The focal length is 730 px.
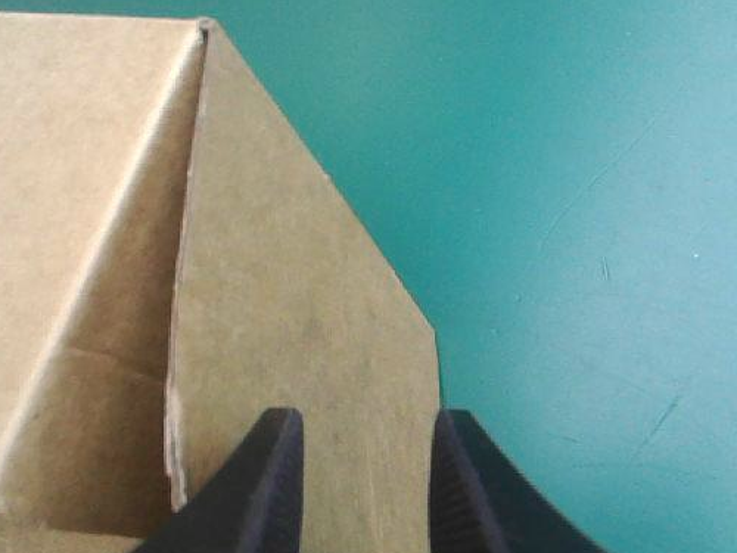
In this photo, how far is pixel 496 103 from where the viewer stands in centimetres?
30.6

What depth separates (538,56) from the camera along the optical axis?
30.5cm

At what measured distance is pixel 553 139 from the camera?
294 millimetres

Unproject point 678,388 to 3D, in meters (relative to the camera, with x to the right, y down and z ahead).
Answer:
(0.108, 0.039, 0.257)

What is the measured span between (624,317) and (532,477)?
0.067 meters

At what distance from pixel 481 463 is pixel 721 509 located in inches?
7.22

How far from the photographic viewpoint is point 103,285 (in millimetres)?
106

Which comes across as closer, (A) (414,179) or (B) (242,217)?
(B) (242,217)

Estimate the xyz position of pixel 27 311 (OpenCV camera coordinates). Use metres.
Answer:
(-0.049, 0.005, 0.104)

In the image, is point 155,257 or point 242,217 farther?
point 242,217

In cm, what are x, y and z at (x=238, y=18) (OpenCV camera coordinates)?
(-6.6, -13.0, 36.7)

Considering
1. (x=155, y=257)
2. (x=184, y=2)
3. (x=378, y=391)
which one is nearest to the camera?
(x=155, y=257)

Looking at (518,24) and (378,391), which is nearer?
(378,391)

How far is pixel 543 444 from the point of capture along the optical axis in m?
0.266

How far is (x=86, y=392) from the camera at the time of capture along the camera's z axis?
103 mm

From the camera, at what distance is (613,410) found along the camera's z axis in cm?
26.1

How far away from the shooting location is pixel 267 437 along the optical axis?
0.105 metres

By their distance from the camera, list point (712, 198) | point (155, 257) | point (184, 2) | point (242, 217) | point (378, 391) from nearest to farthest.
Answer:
point (155, 257), point (242, 217), point (378, 391), point (712, 198), point (184, 2)

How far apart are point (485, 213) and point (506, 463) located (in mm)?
204

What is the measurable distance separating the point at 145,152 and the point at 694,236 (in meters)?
0.217

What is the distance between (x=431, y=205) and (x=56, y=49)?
194 millimetres

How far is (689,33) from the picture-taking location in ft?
0.941

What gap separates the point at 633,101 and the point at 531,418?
5.10 inches
